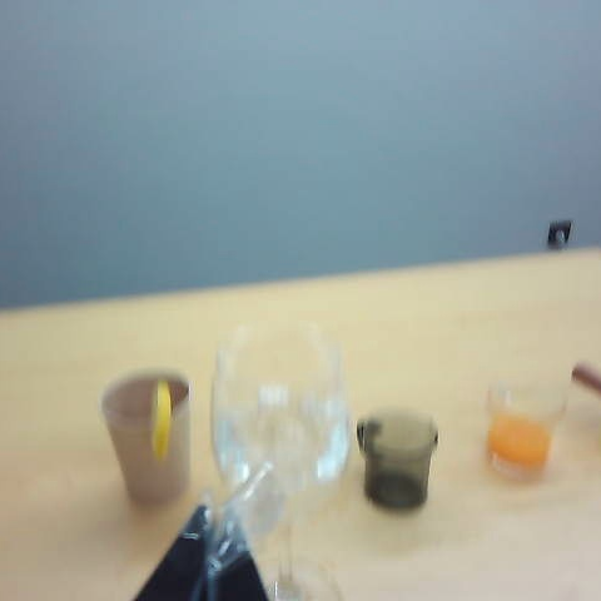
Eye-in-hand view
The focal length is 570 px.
In reality, the tan paper cup @ x=148, y=432 is 60 millimeters wide.
The actual length of the tan paper cup @ x=148, y=432 is close to 107 millimeters.
